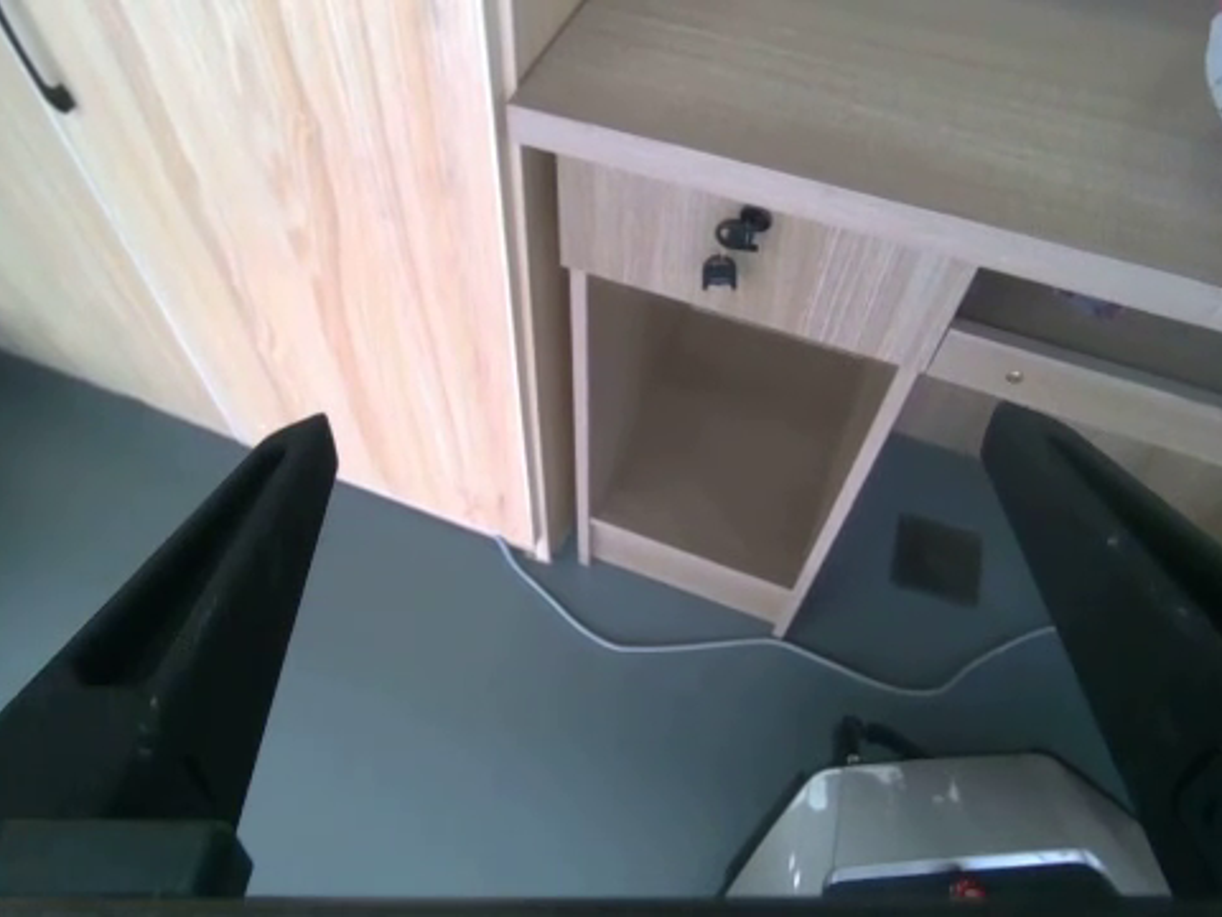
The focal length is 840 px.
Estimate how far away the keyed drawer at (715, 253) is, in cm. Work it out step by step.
Real size ≈ 28.3 cm
Endpoints: (560, 210), (948, 318)
Size in the image = √((948 - 560)² + (318 - 210)²) = 403 px
Depth = focal length · real size / size in the image = 840 · 28.3 / 403 = 59.0 cm
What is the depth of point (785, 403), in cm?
110.9
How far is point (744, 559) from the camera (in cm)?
98.5
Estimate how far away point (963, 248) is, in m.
0.502
